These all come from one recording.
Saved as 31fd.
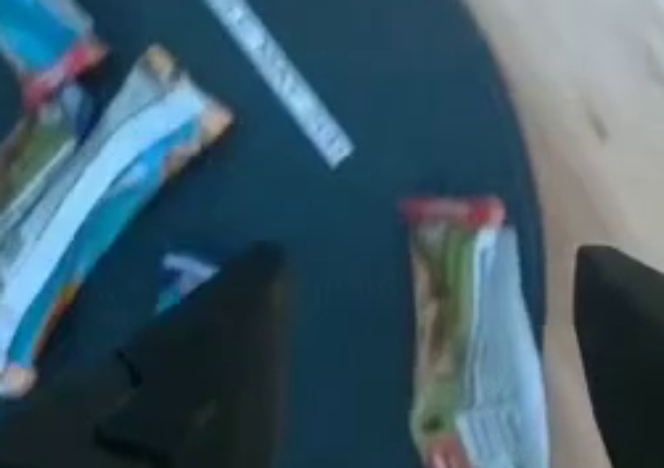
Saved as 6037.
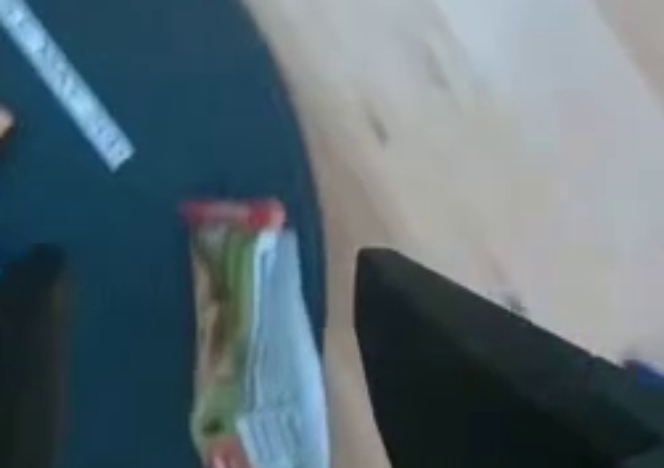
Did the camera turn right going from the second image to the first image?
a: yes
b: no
b

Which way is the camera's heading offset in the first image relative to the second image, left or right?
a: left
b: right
a

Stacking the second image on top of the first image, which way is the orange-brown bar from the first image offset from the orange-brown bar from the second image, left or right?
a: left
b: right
b

